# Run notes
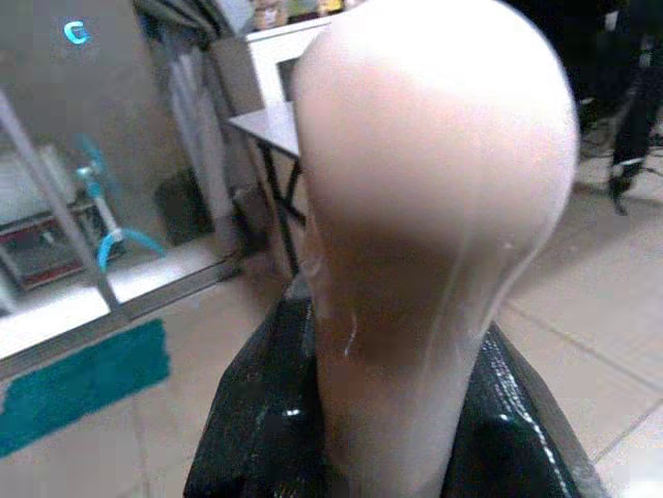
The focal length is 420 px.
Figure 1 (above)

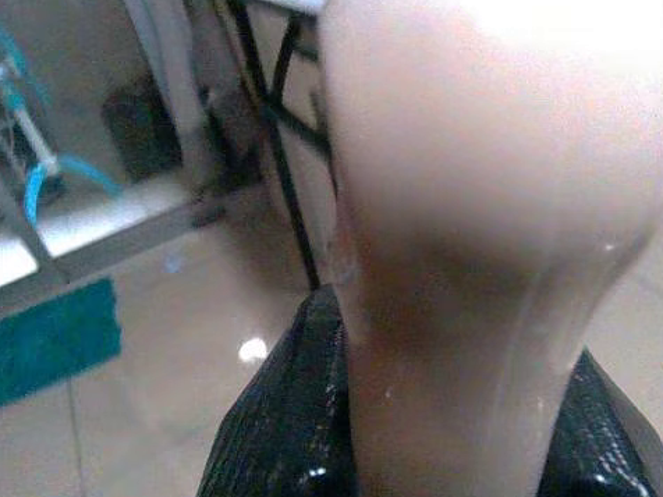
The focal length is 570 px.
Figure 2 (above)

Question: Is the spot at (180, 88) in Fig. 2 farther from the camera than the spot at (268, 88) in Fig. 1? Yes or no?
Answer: Yes

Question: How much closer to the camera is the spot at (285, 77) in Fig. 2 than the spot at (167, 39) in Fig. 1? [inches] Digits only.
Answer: 7.4

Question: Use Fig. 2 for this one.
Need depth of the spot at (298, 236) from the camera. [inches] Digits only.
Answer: 44.9

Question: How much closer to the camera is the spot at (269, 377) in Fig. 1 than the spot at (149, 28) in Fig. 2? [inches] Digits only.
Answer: 44.7

